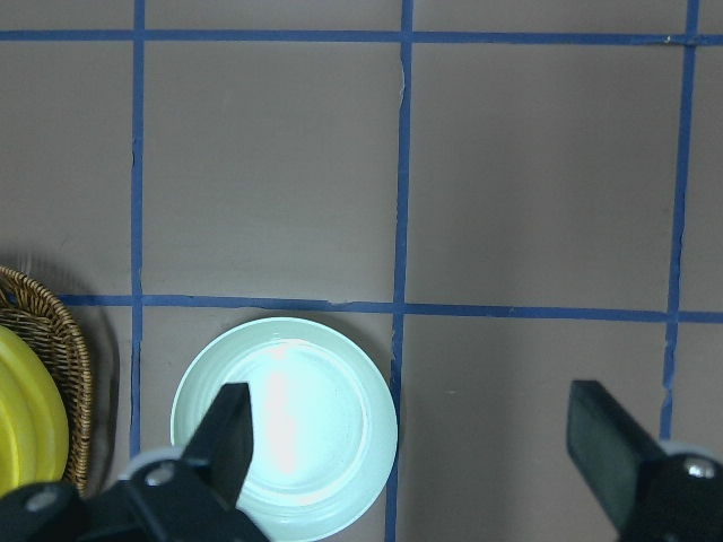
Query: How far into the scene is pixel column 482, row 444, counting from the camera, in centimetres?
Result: The depth is 47.4 centimeters.
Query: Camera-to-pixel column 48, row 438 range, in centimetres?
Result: It's about 44.4 centimeters away.
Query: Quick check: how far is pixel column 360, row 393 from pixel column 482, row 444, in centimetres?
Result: Best guess: 11.9 centimeters.
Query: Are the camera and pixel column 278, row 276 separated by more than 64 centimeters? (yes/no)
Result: No.
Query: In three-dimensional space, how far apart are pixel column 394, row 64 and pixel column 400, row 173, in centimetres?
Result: Around 9.4 centimeters, point to point.
